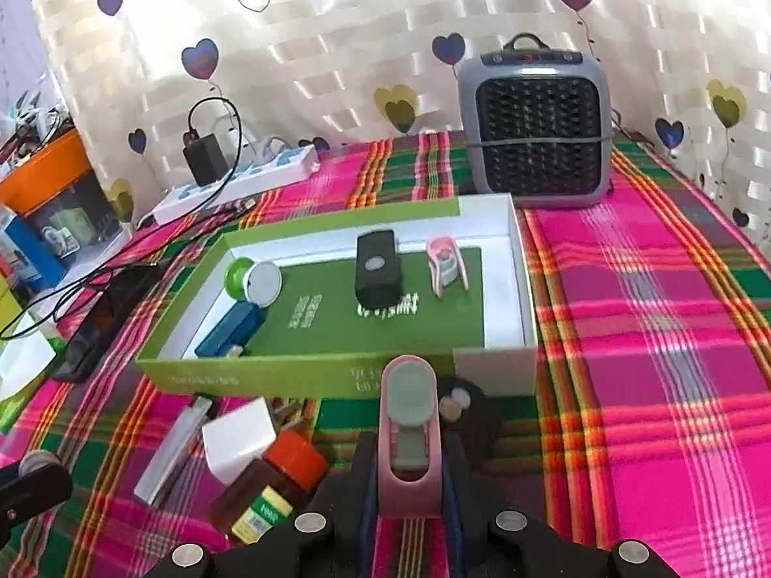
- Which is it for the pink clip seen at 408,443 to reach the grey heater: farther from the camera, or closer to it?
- farther
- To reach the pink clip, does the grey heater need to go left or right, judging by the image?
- left
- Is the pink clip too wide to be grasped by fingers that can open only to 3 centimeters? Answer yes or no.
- no
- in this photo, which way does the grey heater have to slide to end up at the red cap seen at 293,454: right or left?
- left
